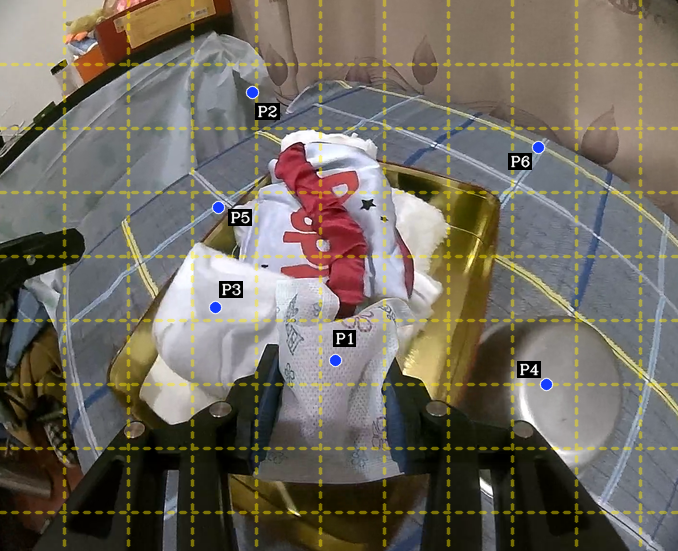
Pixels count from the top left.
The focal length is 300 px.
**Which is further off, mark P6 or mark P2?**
mark P2

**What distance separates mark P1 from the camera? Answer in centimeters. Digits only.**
9.9

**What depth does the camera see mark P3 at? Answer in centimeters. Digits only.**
13.2

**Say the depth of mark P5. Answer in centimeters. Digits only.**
28.1

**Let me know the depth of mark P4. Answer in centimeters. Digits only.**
11.5

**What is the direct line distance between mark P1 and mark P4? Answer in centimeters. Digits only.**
11.1

